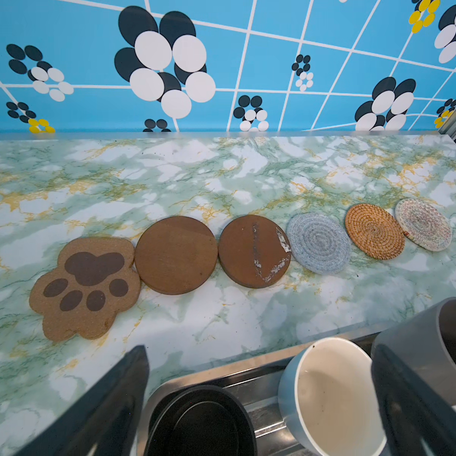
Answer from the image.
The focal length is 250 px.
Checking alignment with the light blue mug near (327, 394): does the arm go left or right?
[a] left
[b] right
[b] right
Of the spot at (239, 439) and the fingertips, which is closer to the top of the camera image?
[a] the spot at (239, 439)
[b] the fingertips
[b] the fingertips
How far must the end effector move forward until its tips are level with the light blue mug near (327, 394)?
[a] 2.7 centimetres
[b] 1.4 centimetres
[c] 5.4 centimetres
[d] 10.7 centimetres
[d] 10.7 centimetres
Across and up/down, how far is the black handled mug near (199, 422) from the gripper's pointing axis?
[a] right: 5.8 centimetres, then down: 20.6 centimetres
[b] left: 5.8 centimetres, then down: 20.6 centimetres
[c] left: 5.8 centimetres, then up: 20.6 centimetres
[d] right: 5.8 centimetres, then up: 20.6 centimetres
[b] left: 5.8 centimetres, then down: 20.6 centimetres
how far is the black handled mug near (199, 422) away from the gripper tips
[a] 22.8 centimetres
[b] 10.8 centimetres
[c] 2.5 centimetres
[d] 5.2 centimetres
[a] 22.8 centimetres
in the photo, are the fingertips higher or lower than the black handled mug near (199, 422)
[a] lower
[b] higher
[b] higher
